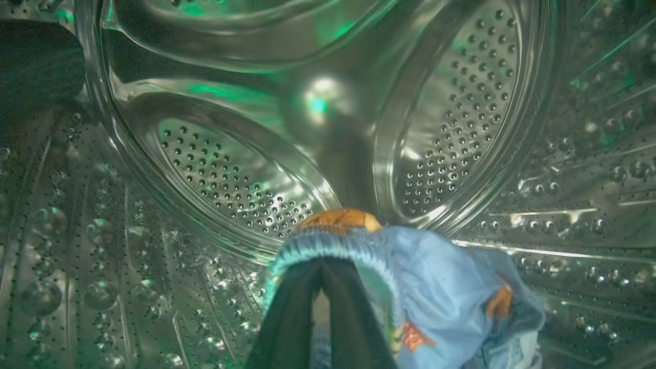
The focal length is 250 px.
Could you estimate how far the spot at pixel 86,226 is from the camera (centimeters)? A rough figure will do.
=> ~20 centimeters.
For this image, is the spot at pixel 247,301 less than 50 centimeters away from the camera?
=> Yes.
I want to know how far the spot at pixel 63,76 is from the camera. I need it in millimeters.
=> ~179 millimeters.
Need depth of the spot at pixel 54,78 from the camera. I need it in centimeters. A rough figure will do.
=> ~17 centimeters.
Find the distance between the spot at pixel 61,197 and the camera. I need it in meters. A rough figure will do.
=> ~0.19 meters.
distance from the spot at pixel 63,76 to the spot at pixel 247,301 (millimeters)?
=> ~261 millimeters.
